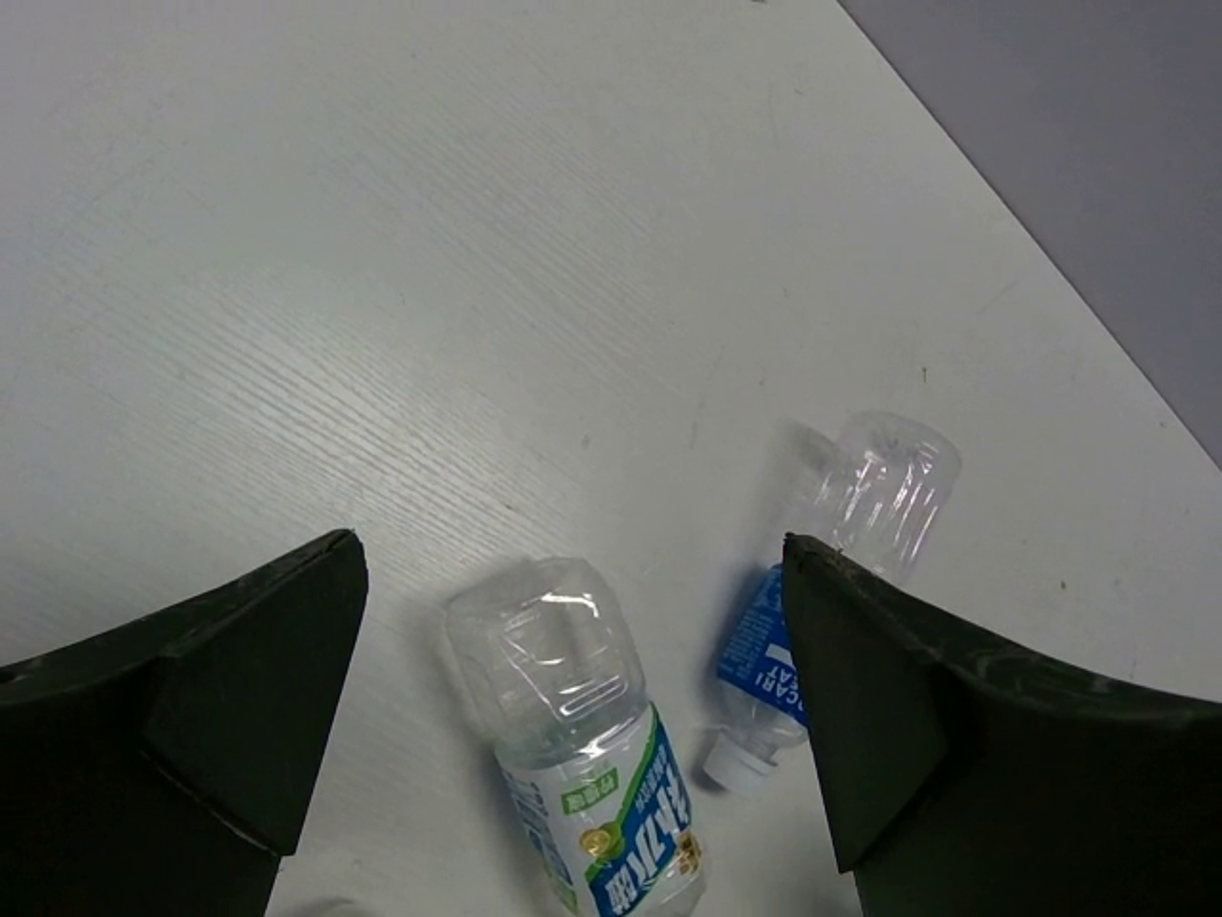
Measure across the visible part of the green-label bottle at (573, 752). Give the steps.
Real span ≈ 6.9 cm
Endpoints: (505, 779), (660, 718)
Span in the image = √((660 − 505)² + (779 − 718)²) = 167 px
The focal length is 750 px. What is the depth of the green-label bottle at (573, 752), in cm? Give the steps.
Distance = focal length × real span / span in the image = 750 × 6.9 / 167 = 31.0 cm
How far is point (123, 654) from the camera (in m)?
0.084
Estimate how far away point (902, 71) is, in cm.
51.1
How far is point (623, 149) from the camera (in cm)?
39.7
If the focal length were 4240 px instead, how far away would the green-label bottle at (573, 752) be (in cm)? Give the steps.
Distance = focal length × real span / span in the image = 4240 × 6.9 / 167 = 175.2 cm
